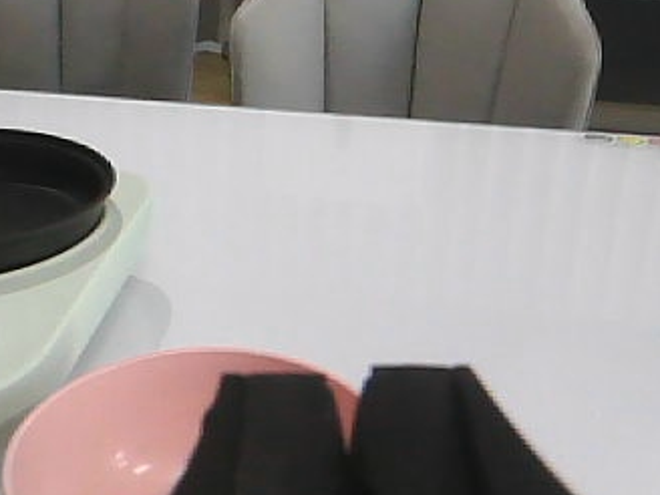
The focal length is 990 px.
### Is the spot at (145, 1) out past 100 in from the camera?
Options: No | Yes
No

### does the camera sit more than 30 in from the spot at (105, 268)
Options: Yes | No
No

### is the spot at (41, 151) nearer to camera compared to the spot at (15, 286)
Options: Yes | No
No

